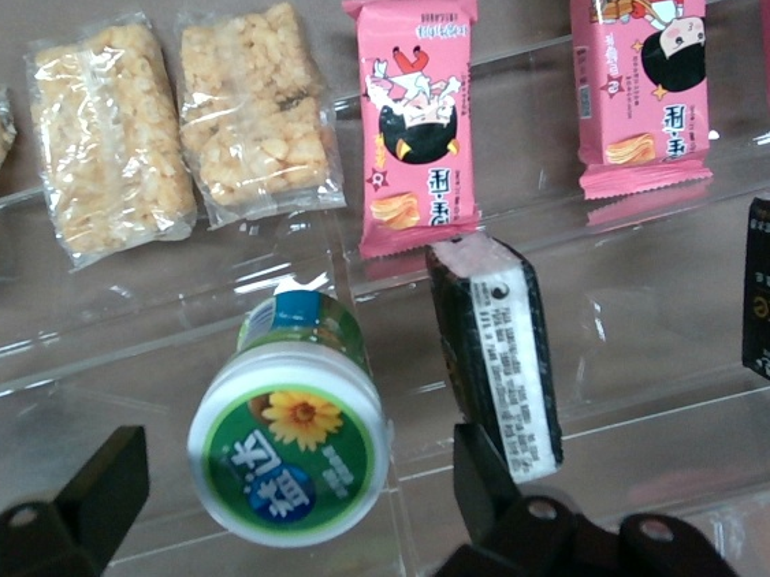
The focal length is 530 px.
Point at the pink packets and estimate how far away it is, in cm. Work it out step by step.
Location: (420, 105)
Edges: (363, 119), (469, 111)
Apparent span = √((469 - 363)² + (119 - 111)²) = 106 px
True span ≈ 4.6 cm
Distance = focal length · true span / apparent span = 530 · 4.6 / 106 = 23.0 cm
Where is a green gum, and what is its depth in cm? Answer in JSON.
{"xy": [289, 439], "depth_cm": 13.7}
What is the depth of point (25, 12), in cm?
27.7
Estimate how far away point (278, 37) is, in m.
0.253
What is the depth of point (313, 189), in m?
0.238
